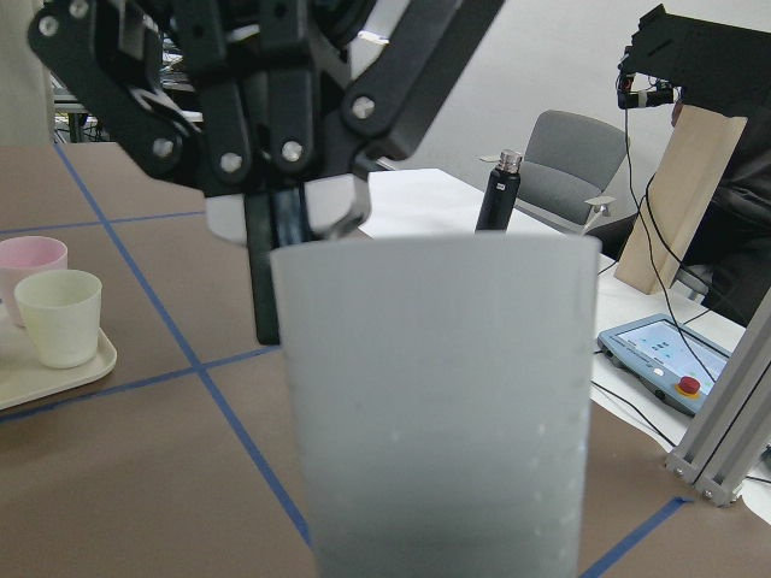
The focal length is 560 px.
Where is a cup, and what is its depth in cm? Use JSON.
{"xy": [49, 310], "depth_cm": 53.0}
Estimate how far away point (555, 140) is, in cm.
250.1
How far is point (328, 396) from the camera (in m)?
0.14
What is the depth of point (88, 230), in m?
0.85
